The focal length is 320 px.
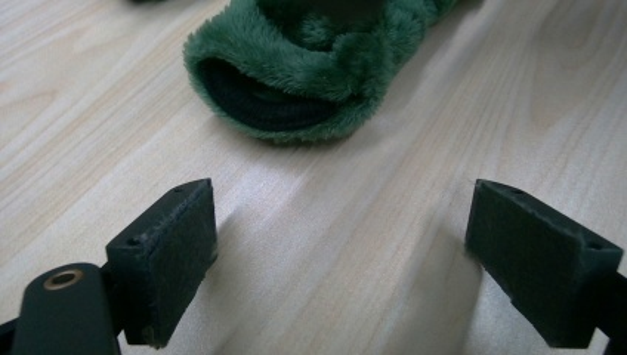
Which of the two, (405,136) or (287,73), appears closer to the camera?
(287,73)

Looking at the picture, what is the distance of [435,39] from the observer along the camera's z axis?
0.14 meters

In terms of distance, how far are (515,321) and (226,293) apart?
86 millimetres

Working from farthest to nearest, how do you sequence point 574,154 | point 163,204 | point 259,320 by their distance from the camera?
1. point 574,154
2. point 259,320
3. point 163,204

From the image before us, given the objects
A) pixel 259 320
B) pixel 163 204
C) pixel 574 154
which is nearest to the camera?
pixel 163 204

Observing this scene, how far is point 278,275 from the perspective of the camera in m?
0.10

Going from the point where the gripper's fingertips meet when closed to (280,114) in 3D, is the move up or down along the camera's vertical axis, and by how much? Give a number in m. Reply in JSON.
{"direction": "up", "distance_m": 0.029}

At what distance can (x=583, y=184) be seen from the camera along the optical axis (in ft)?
0.37

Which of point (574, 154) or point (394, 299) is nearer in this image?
point (394, 299)

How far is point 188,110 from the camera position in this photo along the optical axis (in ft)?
0.42

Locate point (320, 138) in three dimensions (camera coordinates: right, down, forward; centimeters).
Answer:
(0.2, -1.4, 11.5)

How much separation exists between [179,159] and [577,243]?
0.11m

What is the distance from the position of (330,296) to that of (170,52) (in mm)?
122

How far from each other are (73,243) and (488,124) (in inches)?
6.04

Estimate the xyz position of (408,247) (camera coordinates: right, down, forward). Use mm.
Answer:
(31, 22, 103)

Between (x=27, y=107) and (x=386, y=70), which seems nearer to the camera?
(x=386, y=70)

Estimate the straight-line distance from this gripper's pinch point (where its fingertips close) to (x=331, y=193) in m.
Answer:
0.004

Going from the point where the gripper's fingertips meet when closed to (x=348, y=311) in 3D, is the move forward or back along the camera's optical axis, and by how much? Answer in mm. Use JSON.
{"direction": "back", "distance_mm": 19}

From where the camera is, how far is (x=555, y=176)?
0.374ft

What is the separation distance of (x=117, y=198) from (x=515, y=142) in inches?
5.74

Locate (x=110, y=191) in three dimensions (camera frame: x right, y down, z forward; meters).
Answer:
(-0.071, 0.005, 0.112)

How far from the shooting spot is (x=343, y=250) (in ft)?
0.34

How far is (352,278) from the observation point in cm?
9.9

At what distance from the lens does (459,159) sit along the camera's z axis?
4.61 inches

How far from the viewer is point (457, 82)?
13.3 centimetres

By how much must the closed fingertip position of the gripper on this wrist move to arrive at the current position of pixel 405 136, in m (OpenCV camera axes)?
(0.025, -0.023, 0.008)

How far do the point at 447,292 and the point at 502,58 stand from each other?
0.10 m
